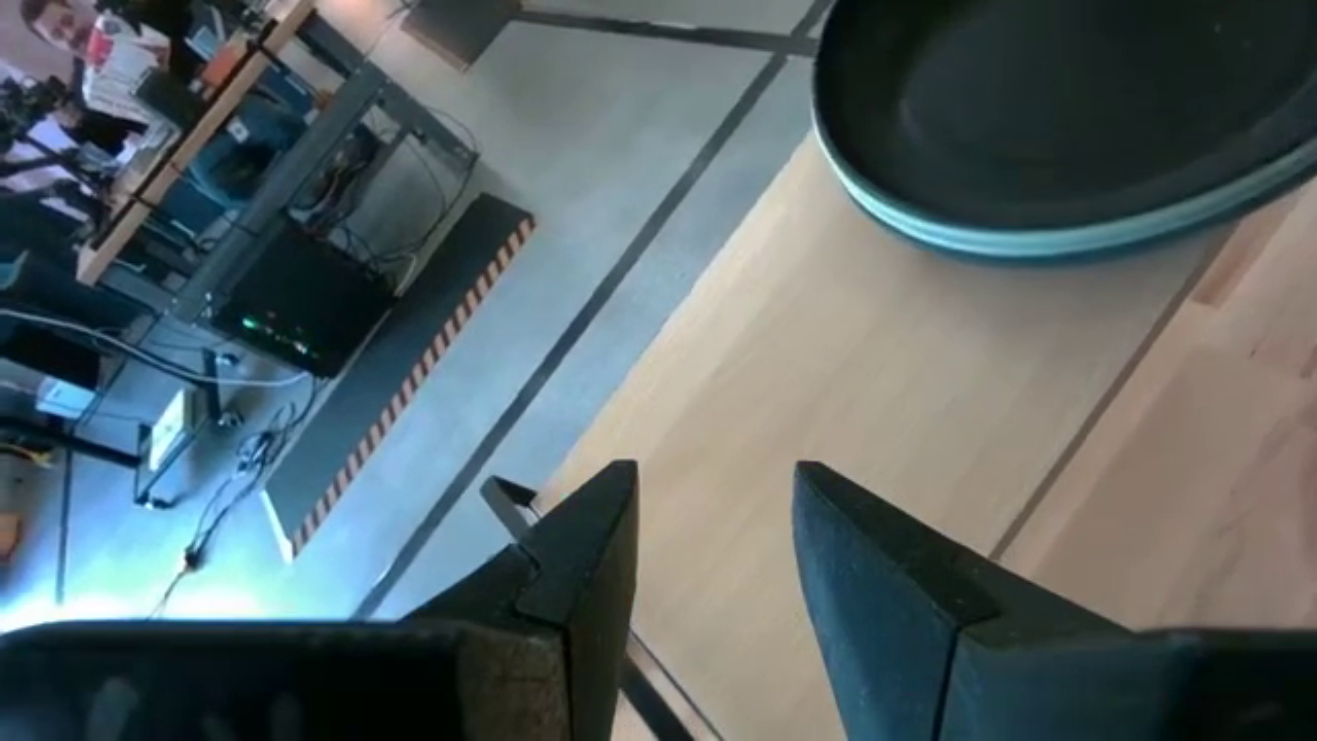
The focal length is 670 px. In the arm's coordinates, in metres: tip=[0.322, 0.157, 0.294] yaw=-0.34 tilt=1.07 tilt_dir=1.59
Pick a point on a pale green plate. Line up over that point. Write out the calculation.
Pale green plate: pixel (1031, 239)
Going straight down, the gripper lands at: (956, 665)
Offset right in the image: about 0.065 m
Offset up in the image: about 0.121 m
Image right, in the arm's axes = (cos(yaw), sin(yaw)) = (cos(-0.34), sin(-0.34)) = (0.943, -0.333)
Image up, in the arm's axes = (-sin(yaw), cos(yaw)) = (0.333, 0.943)
Move = offset right * image right + offset up * image up = 0.065 * (0.943, -0.333) + 0.121 * (0.333, 0.943) = (0.102, 0.092) m
Goal = tip + move = (0.322, 0.157) + (0.102, 0.092) = (0.424, 0.249) m
Distance to move = sqrt(0.102^2 + 0.092^2) = 0.137 m
Lined up already (within 0.02 m)? 0.137 >= 0.02, so no
